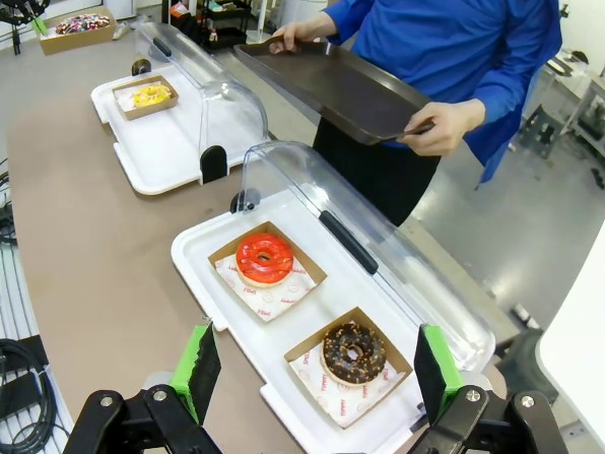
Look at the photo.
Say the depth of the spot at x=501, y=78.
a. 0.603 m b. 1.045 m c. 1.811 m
a.

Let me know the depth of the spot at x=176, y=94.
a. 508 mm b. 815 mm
b.

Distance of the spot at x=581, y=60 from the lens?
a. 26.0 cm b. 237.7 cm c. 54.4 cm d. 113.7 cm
b.

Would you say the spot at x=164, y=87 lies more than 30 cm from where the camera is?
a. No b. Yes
b.

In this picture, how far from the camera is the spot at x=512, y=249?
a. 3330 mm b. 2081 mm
b.

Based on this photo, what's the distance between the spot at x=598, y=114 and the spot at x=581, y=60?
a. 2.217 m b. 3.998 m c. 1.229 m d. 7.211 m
a.

